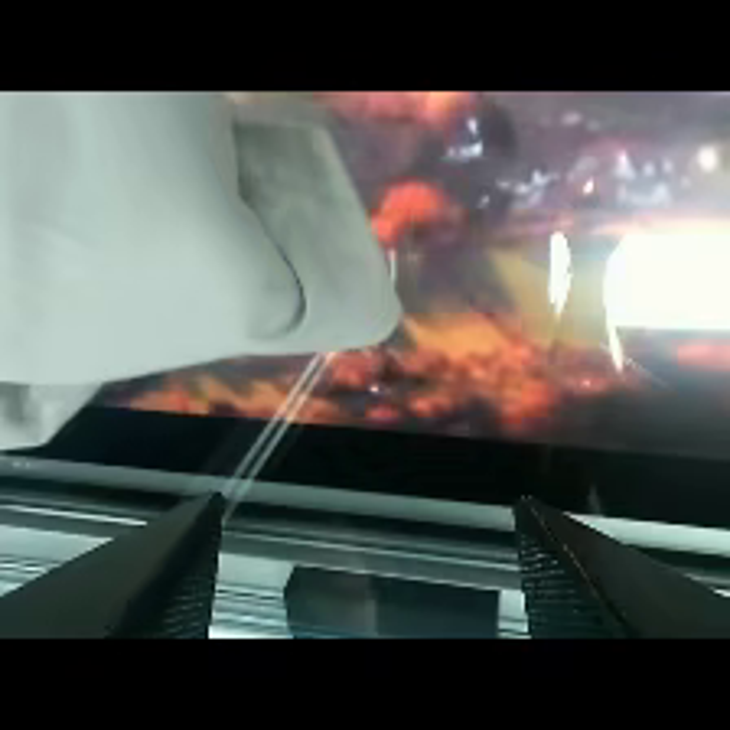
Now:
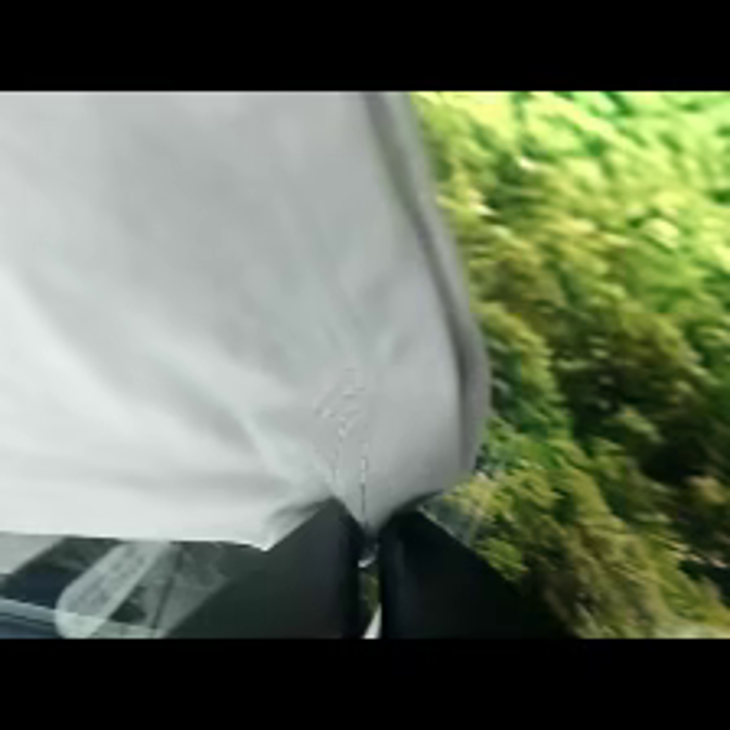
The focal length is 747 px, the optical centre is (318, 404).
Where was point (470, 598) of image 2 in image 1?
on the gripper
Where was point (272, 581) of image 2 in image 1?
on the gripper
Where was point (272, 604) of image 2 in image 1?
on the gripper
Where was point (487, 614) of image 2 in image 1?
on the gripper
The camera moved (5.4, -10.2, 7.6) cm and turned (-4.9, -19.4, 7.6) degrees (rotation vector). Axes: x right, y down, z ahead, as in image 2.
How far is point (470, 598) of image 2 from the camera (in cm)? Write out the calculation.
Same point in image 1: it moves with the camera, so can't triangulate
Depth by eye ≈ 11.2 cm
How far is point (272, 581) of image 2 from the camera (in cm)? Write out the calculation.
Same point in image 1: it moves with the camera, so can't triangulate
Depth by eye ≈ 11.6 cm
